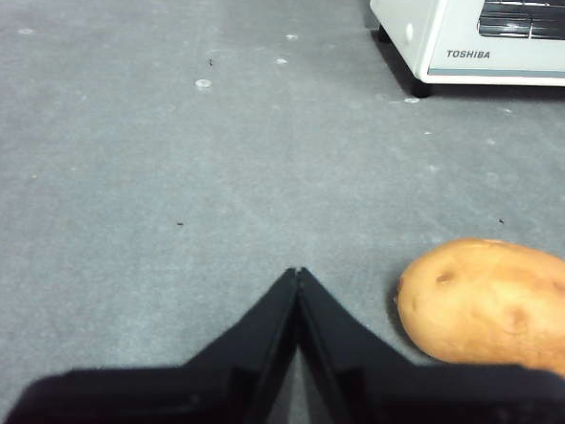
Question: To aim at the brown potato @ (x=500, y=301), where should the TCP go, across and up or down?
Answer: Right: 3.3 inches, down: 1.4 inches.

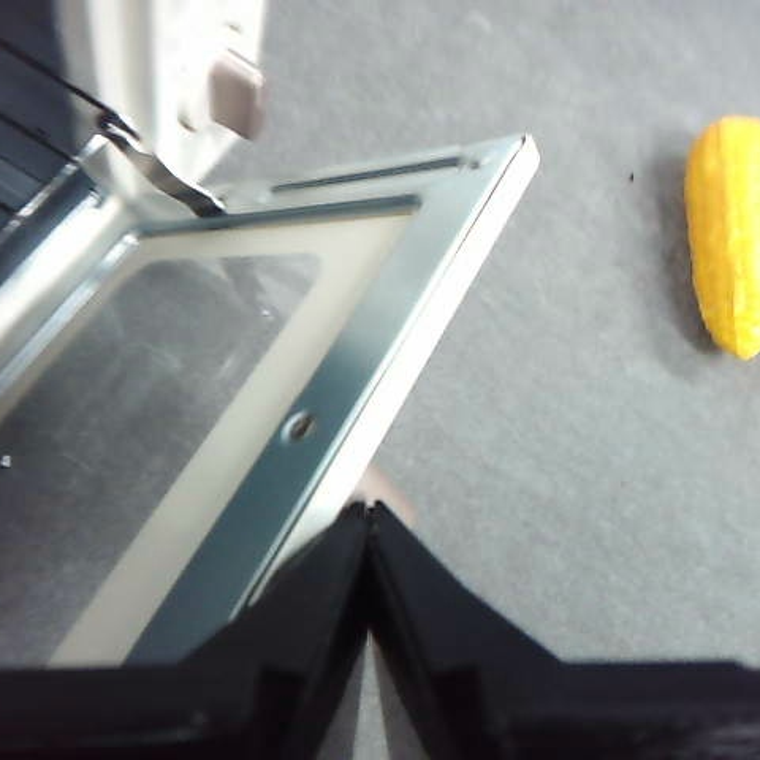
Question: To aim at the yellow corn cob @ (x=738, y=233), where should the TCP go, across and up or down?
Answer: Right: 7.0 inches, up: 0.6 inches.

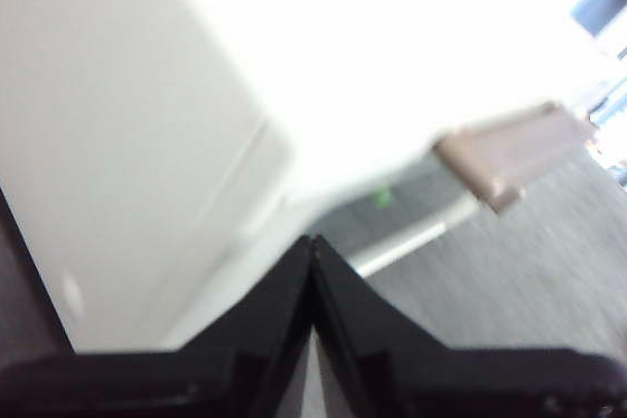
Question: To aim at the beige handle bar @ (x=504, y=160), where should the TCP go, across and up or down?
Answer: Right: 2.8 inches, up: 0.0 inches.

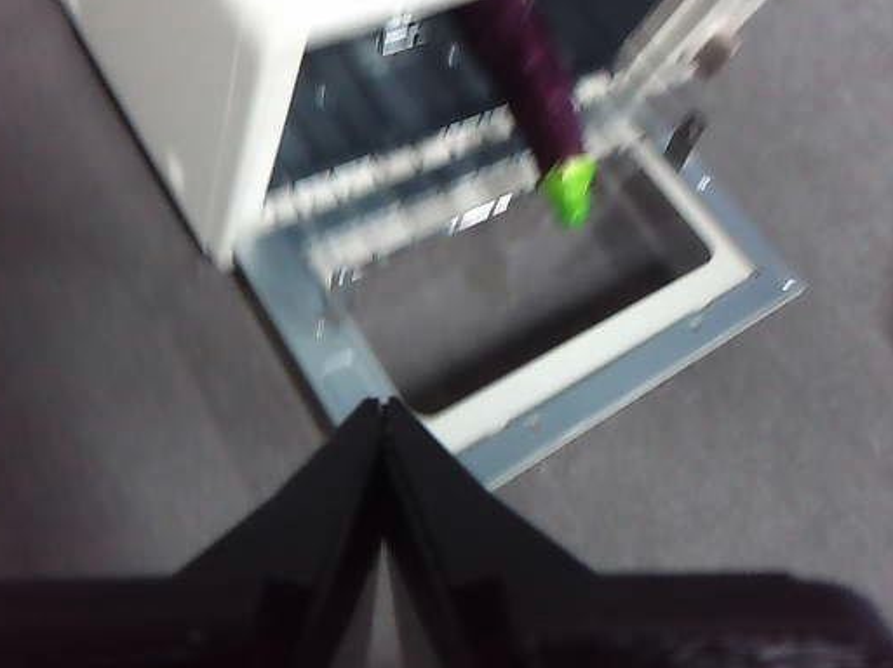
Question: To aim at the eggplant @ (x=540, y=73), where should the TCP go, across and up or down?
Answer: Right: 3.1 inches, up: 0.9 inches.

